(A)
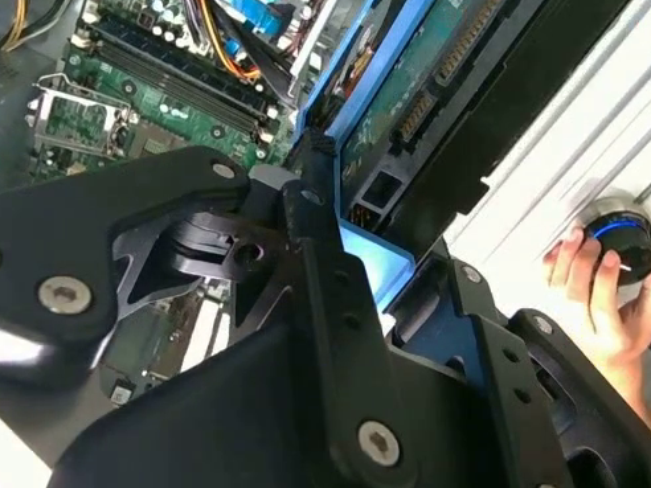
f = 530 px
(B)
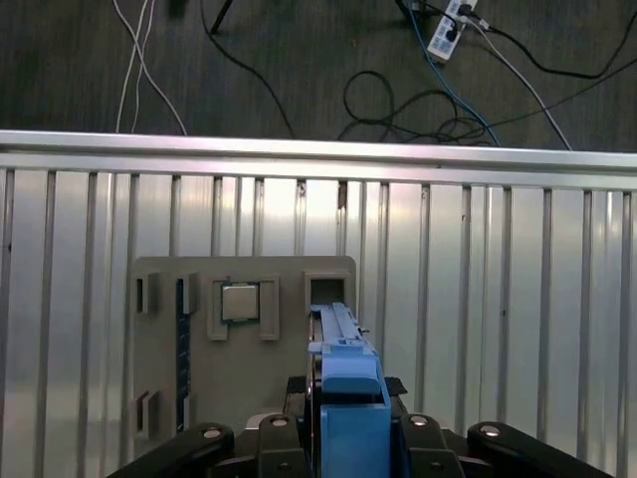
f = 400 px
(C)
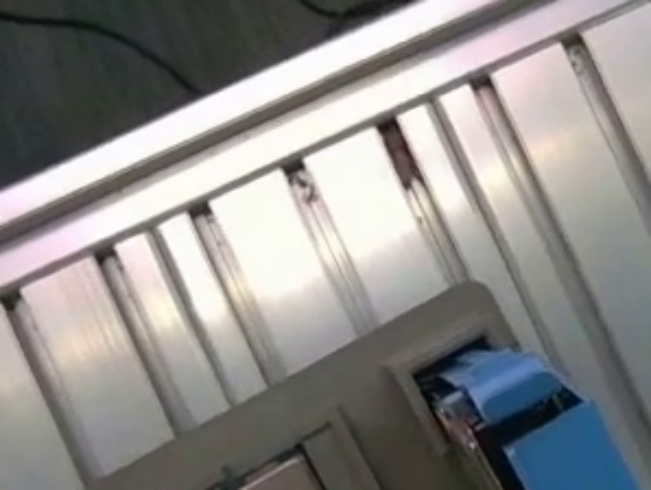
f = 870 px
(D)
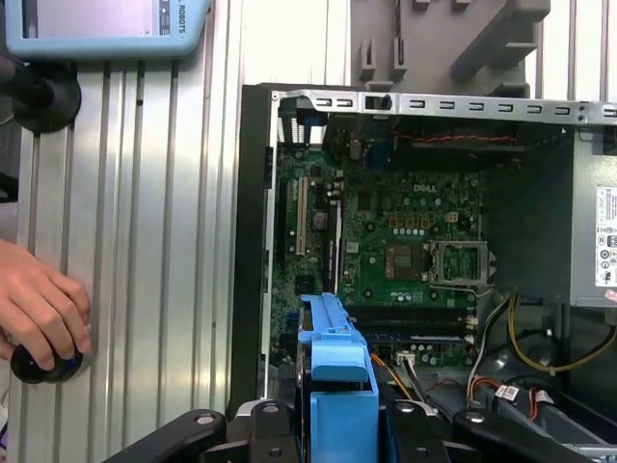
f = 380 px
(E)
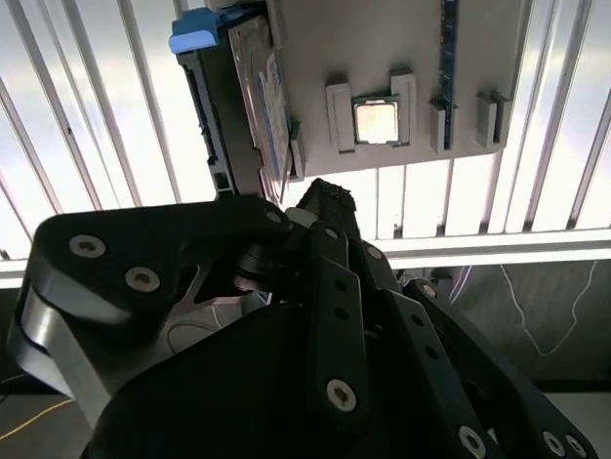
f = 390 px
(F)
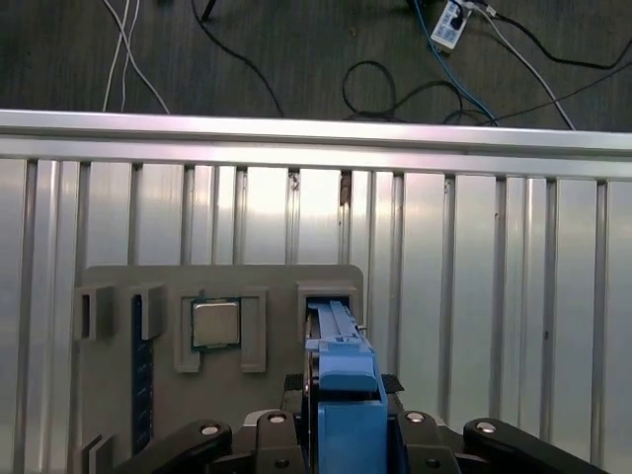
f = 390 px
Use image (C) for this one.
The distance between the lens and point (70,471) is 33.4 centimetres.
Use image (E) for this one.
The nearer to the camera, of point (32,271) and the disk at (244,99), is point (32,271).
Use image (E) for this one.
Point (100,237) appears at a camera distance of 7.5 centimetres.
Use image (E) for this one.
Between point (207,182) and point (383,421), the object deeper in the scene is point (207,182).
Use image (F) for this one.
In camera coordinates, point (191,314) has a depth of 27.8 centimetres.
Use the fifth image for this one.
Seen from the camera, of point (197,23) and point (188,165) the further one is point (188,165).
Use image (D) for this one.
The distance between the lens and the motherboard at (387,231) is 43.4 centimetres.
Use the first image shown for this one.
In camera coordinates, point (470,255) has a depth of 50.6 centimetres.
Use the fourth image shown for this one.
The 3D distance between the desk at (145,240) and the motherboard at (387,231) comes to 28.2 centimetres.
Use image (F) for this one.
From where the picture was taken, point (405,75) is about 115.5 centimetres away.
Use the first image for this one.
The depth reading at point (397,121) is 12.0 centimetres.
